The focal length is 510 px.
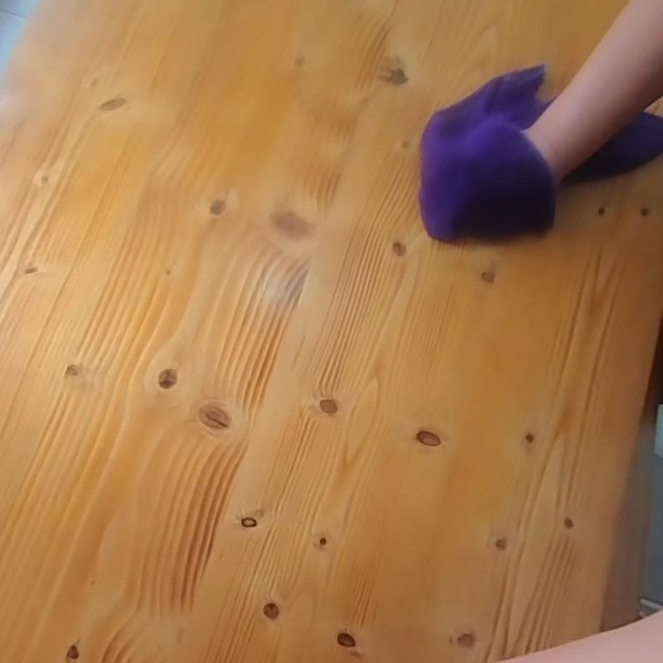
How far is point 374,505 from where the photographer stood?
1.457ft

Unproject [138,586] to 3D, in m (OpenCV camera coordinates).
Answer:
(-0.159, 0.210, 0.410)

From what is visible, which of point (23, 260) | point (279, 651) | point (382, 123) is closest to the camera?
point (279, 651)

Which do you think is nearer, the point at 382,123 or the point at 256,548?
the point at 256,548

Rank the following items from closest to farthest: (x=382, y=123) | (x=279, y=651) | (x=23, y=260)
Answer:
1. (x=279, y=651)
2. (x=23, y=260)
3. (x=382, y=123)

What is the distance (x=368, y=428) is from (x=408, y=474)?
5.4 cm

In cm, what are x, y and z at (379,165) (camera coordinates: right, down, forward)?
(4.6, -16.0, 50.7)

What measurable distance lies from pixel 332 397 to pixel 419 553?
153mm

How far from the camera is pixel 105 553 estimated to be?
415 mm

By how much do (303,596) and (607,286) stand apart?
395mm

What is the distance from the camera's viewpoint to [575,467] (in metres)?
0.46

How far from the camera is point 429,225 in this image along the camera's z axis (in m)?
0.48

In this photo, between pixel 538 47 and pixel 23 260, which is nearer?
pixel 23 260

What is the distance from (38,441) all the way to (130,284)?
157 mm

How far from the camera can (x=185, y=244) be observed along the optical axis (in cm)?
47.9

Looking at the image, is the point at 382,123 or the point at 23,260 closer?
the point at 23,260

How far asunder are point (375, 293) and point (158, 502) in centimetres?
26.6

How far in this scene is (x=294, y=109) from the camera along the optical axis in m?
0.52

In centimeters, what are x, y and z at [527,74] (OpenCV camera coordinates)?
(19.5, -25.6, 52.8)

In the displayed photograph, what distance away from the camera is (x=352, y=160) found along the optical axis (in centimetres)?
50.6

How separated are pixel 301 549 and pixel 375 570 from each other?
0.213 feet

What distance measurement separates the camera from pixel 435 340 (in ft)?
1.56

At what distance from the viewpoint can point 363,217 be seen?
49.2 cm
